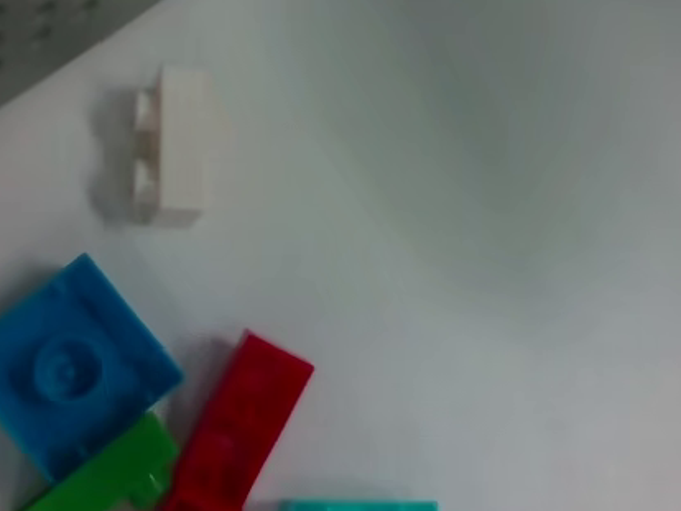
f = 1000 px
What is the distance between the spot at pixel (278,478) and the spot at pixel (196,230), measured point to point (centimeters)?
Just about 5.5cm.
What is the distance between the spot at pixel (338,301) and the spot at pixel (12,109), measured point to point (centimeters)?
Just about 8.0cm.
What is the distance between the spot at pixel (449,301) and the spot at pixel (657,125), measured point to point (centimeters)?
Just about 7.6cm.
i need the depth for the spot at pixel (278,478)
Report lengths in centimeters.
20.9cm from the camera.
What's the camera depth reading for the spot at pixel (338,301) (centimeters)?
Depth: 22.1cm.
